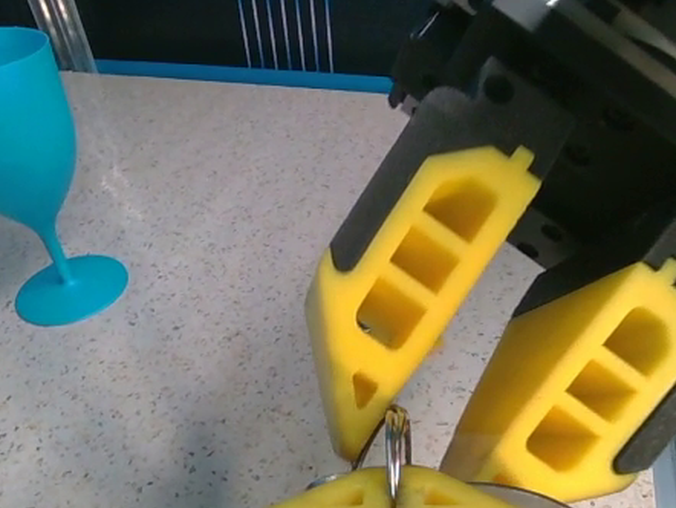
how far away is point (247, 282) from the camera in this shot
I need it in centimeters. 42.6
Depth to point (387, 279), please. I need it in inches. 4.2
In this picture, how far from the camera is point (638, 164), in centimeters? 11.6
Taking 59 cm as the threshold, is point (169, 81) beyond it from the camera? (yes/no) yes
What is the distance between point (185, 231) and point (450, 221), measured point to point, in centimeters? 39.3
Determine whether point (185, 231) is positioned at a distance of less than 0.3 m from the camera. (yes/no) no
